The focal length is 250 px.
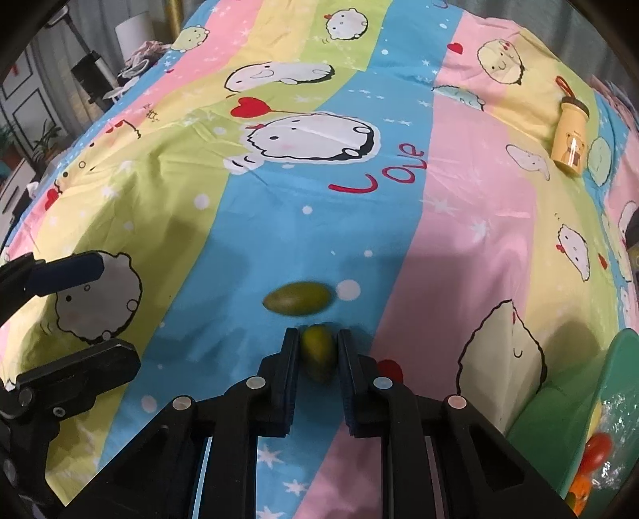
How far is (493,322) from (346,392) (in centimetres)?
8.7

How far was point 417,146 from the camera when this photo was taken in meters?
0.182

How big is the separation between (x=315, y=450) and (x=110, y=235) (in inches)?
7.79

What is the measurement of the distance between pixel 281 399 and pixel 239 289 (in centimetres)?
8.0

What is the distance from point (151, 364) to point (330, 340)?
110 millimetres

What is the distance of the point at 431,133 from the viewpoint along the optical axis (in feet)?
0.652

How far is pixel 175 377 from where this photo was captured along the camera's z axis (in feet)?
0.379

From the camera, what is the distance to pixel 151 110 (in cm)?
23.5

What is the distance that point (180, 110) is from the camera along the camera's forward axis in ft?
0.790

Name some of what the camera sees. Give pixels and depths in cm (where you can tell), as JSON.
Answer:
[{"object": "green bowl", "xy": [559, 403]}, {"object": "yellow bottle", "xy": [570, 134]}, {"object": "small green fruit", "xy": [318, 353], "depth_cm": 10.9}]

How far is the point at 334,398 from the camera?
0.113 m

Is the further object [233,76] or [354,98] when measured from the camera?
[233,76]

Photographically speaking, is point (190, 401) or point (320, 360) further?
point (320, 360)

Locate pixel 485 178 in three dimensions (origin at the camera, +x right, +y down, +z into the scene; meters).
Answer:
(0.154, -0.088, 0.176)

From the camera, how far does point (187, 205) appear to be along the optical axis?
15.2 cm

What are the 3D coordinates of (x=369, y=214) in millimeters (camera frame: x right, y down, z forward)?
(30, -34, 136)

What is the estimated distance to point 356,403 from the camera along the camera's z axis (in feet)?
0.239
